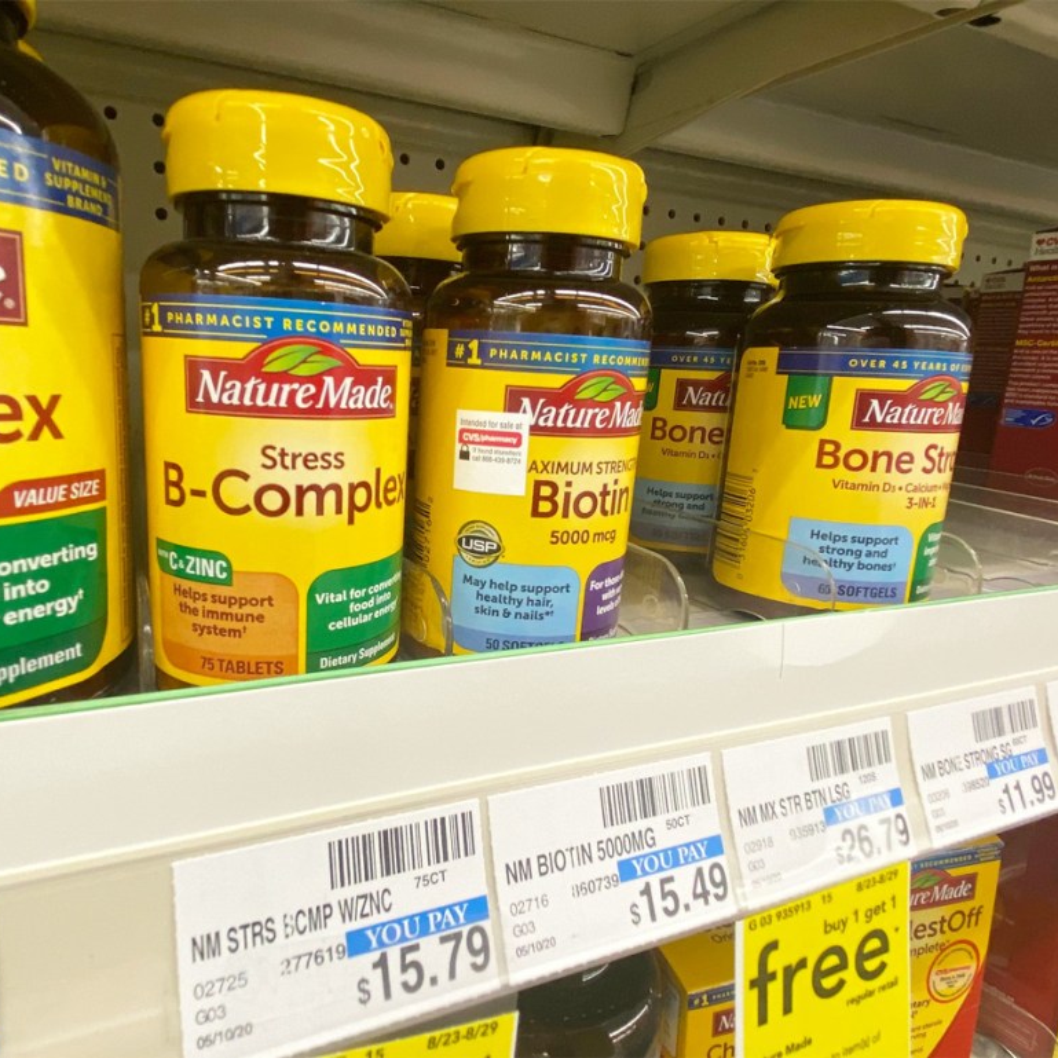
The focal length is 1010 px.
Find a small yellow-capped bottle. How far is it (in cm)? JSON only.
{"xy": [273, 395], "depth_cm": 19.4}
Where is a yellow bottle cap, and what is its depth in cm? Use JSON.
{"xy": [277, 149], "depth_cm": 19.2}
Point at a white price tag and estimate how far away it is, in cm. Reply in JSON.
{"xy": [607, 864], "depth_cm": 20.7}
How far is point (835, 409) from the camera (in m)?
0.270
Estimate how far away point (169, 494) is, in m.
0.206
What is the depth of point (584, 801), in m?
0.210
